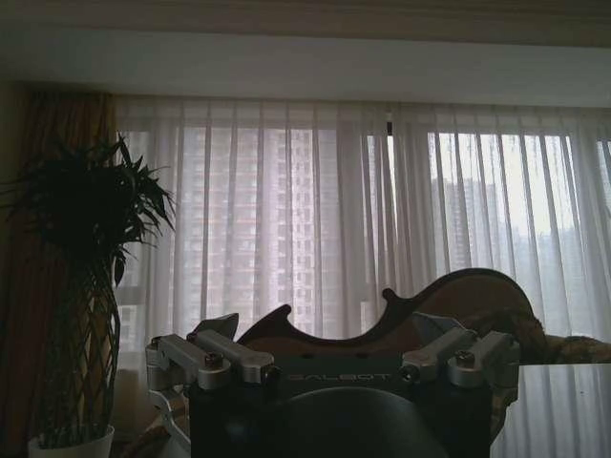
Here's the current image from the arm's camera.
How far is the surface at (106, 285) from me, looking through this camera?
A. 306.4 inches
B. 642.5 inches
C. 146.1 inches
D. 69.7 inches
D
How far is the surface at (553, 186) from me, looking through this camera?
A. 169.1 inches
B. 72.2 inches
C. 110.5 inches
C
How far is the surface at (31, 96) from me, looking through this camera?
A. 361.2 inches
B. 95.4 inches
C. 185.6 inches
B
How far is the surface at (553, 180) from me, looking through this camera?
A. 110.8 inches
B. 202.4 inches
A
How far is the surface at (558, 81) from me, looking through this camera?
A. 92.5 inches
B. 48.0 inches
A
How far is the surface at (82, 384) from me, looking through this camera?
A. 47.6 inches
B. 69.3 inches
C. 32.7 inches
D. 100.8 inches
B
